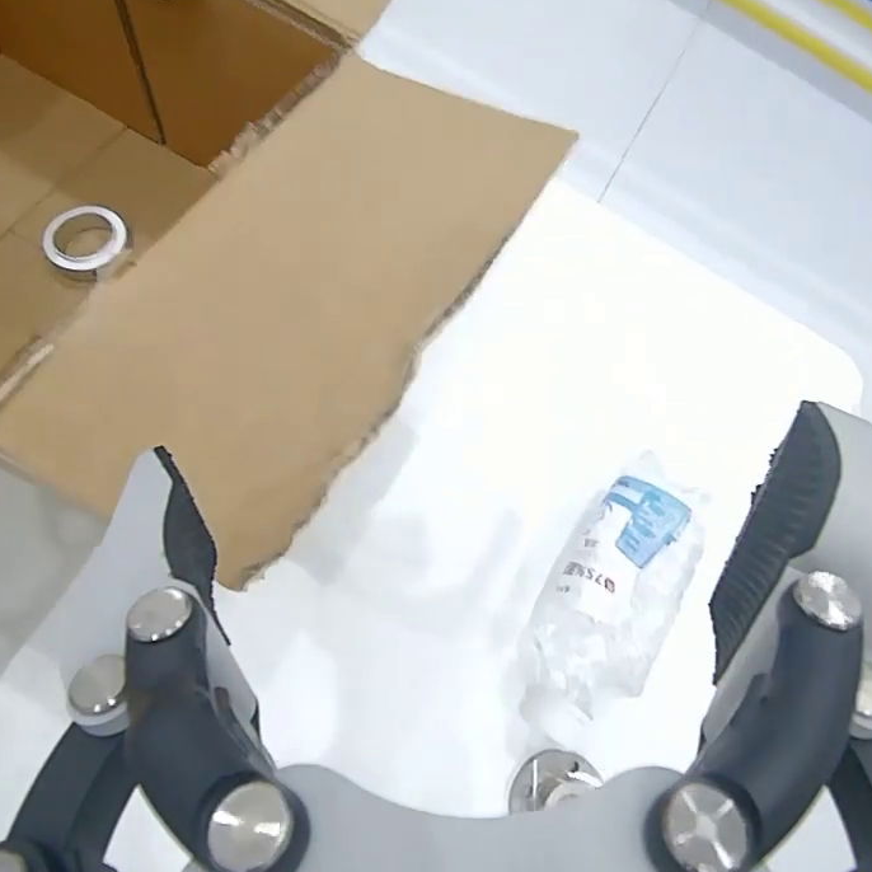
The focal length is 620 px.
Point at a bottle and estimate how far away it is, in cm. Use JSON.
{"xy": [620, 589], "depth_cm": 33.8}
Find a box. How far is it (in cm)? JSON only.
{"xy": [420, 219], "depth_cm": 25.0}
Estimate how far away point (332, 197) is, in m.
0.25
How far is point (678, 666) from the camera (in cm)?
37.5
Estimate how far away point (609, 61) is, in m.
1.57
